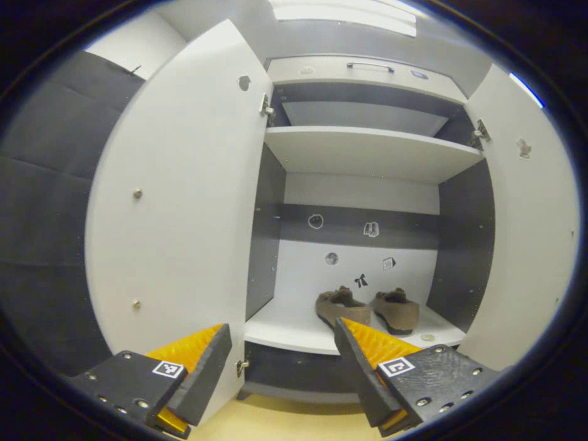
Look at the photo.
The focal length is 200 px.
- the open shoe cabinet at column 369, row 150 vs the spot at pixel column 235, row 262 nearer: the spot at pixel column 235, row 262
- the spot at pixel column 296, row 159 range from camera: 526 mm
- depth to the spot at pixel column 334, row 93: 414 mm
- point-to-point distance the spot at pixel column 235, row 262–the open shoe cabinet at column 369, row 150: 394 mm
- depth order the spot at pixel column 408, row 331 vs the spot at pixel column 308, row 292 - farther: the spot at pixel column 308, row 292
